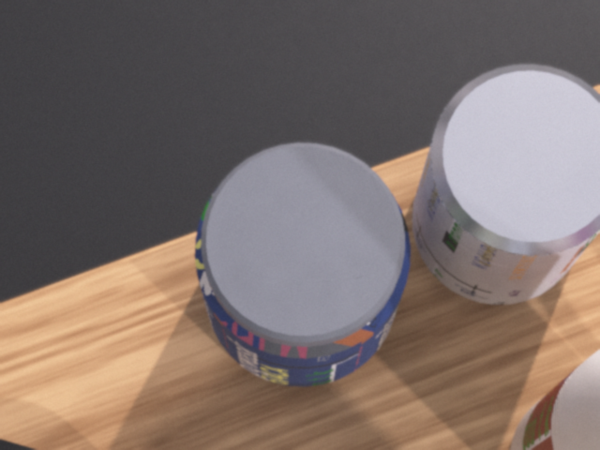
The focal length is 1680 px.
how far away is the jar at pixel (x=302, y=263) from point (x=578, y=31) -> 34.8 in
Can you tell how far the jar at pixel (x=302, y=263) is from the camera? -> 24.4 in
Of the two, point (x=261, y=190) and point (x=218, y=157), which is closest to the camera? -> Point (x=261, y=190)
